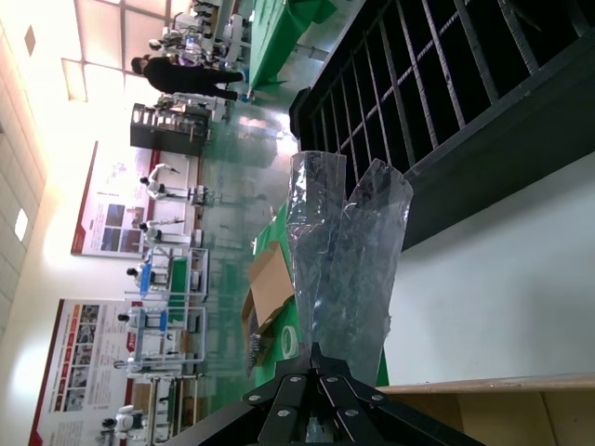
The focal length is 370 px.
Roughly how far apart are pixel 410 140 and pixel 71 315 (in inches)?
309.89

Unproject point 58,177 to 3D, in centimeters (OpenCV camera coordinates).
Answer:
(-489.6, -89.6, 746.9)

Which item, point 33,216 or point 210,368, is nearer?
point 210,368

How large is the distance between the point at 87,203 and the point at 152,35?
3553mm

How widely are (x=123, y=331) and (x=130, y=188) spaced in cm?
294.1

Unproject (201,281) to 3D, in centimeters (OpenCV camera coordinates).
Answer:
(-173.3, 110.7, 674.9)

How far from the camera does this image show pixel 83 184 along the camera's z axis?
24.777 feet

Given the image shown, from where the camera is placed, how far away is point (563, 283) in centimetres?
37.8

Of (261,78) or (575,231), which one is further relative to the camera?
(261,78)

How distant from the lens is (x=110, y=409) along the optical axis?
6454 millimetres

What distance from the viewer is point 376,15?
54.9 cm

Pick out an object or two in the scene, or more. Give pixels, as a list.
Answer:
- bag (340, 269)

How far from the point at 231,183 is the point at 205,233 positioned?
216.7 centimetres

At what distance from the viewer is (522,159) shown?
0.376 metres

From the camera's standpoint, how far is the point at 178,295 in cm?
646.8

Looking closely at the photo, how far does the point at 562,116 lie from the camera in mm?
317

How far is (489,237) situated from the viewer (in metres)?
0.468

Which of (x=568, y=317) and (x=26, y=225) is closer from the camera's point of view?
(x=568, y=317)
